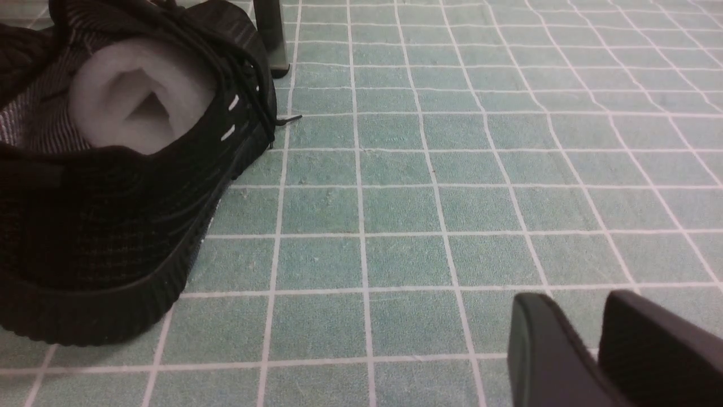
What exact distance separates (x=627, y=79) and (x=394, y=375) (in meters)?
1.014

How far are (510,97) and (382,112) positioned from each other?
31.2cm

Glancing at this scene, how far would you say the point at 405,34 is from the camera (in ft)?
4.657

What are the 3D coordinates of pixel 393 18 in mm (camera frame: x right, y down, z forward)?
(93, -545, 1483)

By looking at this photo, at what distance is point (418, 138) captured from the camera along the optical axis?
106.3 centimetres

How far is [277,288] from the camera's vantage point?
76.9 cm

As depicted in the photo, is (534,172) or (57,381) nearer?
(57,381)

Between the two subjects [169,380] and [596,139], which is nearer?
[169,380]

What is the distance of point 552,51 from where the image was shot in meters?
1.370

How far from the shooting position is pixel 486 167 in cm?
99.7

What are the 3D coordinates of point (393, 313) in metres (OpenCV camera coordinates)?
(0.047, 0.154, 0.742)

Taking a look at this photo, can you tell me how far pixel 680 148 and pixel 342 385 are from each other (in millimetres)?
876

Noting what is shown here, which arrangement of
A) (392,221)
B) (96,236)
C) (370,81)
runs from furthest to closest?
(370,81) > (392,221) > (96,236)

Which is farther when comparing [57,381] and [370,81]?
[370,81]

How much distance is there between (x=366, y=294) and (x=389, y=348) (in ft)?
0.314

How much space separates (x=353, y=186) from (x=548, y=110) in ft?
1.702

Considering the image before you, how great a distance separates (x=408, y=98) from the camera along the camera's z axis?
1177 millimetres

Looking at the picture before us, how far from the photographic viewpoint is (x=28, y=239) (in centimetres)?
58.2

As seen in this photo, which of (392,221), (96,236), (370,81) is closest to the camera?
(96,236)

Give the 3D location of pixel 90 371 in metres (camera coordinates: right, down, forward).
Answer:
(-0.350, 0.211, 0.663)

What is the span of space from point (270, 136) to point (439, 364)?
0.529 meters

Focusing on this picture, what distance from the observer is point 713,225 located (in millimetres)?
907

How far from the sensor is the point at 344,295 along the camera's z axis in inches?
30.02
